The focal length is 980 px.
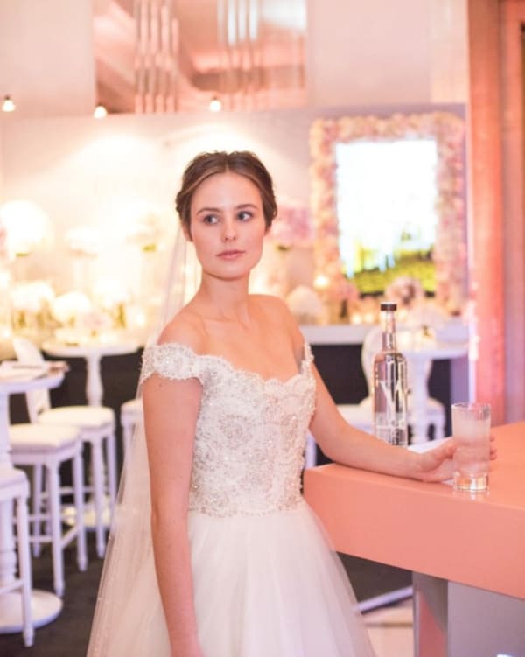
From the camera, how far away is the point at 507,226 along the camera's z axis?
6.11 metres

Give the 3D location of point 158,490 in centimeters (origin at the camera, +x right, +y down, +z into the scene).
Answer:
(-17, 26, 160)

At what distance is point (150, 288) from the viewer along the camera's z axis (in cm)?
583

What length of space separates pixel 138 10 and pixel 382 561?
5.06m

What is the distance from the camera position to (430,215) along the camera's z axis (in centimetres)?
556

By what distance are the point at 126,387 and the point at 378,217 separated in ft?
5.79

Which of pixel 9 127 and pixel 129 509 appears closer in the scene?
pixel 129 509

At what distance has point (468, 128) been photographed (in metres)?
5.90

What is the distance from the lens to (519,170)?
6070 mm

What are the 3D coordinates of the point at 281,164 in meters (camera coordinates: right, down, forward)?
(0.11, -0.95, 5.73)

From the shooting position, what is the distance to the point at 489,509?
152cm

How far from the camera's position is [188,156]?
5848mm

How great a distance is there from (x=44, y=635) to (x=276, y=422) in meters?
2.22

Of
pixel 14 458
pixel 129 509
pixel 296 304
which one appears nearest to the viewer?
pixel 129 509

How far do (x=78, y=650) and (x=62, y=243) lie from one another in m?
3.02

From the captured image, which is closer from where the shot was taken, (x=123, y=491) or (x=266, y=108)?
(x=123, y=491)

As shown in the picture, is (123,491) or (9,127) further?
(9,127)

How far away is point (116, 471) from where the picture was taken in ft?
18.9

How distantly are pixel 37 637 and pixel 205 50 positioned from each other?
3798mm

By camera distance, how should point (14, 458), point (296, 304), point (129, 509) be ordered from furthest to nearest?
1. point (296, 304)
2. point (14, 458)
3. point (129, 509)

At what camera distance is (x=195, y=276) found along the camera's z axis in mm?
2559

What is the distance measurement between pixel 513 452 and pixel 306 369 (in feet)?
1.52

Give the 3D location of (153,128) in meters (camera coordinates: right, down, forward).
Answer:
(-0.65, -1.19, 5.84)
